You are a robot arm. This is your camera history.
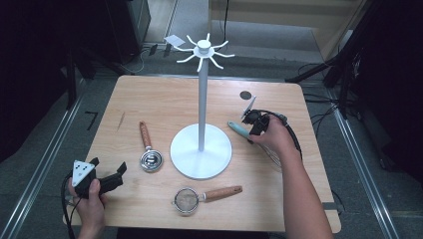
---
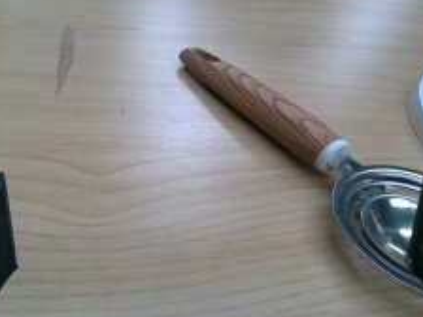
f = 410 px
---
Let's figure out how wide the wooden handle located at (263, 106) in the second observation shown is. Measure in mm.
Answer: 18 millimeters
